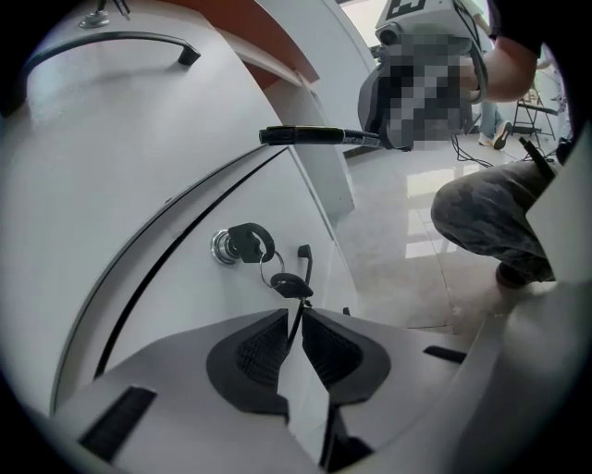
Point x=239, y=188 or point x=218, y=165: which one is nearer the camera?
point x=218, y=165
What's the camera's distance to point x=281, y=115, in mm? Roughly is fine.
about 521 mm
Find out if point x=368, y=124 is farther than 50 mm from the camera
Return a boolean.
true
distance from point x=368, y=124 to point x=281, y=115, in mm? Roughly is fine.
about 656 mm
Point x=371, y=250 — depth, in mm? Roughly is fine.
about 531 mm
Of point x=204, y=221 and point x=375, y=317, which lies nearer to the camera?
point x=204, y=221
